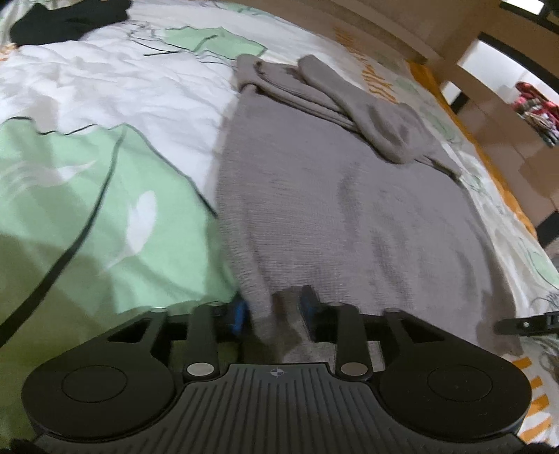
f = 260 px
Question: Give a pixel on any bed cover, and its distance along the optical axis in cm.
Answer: <104, 104>, 18.4cm

